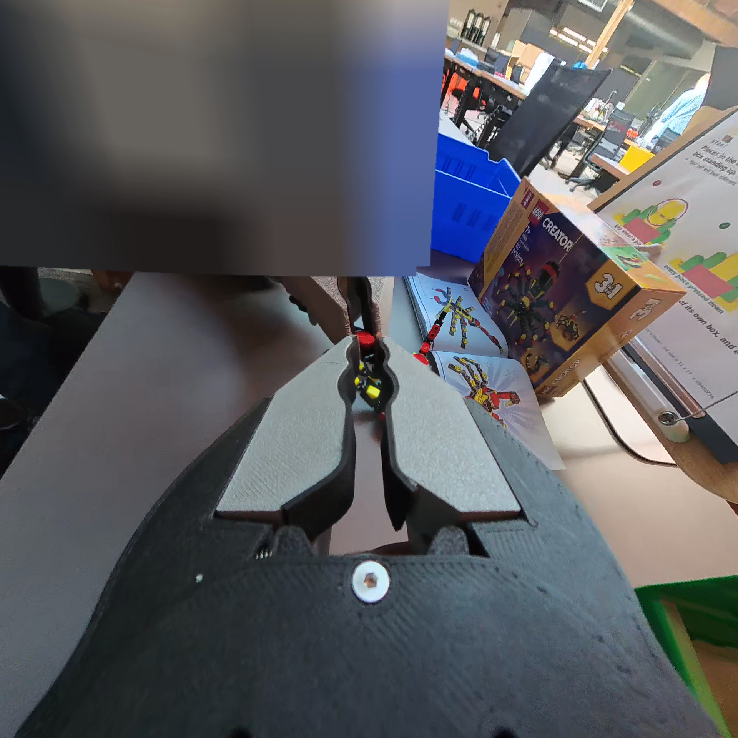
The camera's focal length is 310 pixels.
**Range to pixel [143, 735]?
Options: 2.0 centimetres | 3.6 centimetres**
3.6 centimetres

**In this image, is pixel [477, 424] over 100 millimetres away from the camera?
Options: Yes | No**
No

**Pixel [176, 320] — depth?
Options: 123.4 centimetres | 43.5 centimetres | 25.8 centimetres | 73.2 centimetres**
25.8 centimetres

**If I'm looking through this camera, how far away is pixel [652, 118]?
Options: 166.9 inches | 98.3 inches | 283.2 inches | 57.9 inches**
166.9 inches

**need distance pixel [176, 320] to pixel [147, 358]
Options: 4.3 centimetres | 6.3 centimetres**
4.3 centimetres

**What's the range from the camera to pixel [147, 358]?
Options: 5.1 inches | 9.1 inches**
9.1 inches

